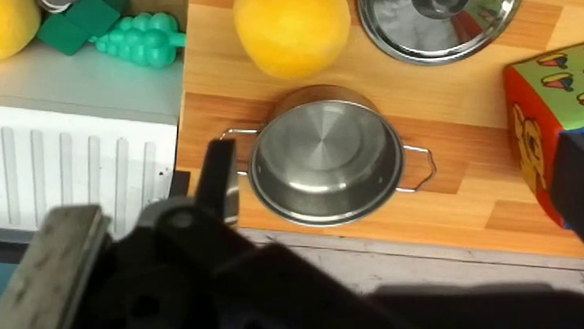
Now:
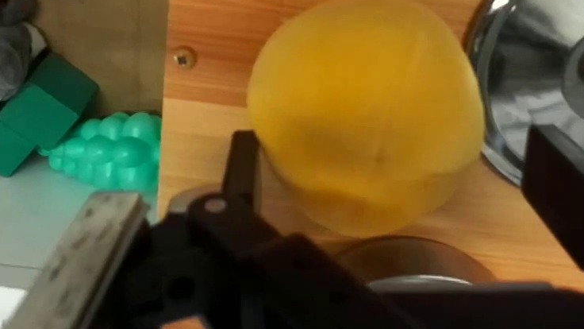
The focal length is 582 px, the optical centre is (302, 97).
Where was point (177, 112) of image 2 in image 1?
[197, 11]
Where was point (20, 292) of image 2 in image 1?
[100, 120]
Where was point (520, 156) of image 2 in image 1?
[390, 38]
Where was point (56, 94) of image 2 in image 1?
[106, 0]
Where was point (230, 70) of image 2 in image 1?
out of view
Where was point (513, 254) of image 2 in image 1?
[391, 96]
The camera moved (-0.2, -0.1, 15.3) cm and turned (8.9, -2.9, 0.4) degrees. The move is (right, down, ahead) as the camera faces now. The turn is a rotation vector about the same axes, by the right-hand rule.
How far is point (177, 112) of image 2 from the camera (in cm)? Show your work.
Match in image 1: (197, 11)
Lens distortion: small
With the camera's turn undone = (197, 11) rotated by (-8.9, 2.9, -0.4) degrees = (228, 103)
Disparity in x = 228 - 177 = 51 px
Pixels from centre = 228 - 302 = -74 px
Depth = (focal length * move right - pixels from centre * move ahead) / disparity = (582 * (-0.2) - (-74) * 15.3) / 51 = (-116.4 - (-1132.2)) / 51 = 1015.8 / 51 = 19.9 cm
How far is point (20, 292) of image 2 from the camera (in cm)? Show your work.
Match in image 1: (100, 120)
Lens distortion: small
With the camera's turn undone = (100, 120) rotated by (-8.9, 2.9, -0.4) degrees = (130, 212)
Disparity in x = 130 - 20 = 110 px
Pixels from centre = 130 - 302 = -172 px
Depth = (focal length * move right - pixels from centre * move ahead) / disparity = (582 * (-0.2) - (-172) * 15.3) / 110 = (-116.4 - (-2631.6)) / 110 = 2515.2 / 110 = 22.9 cm
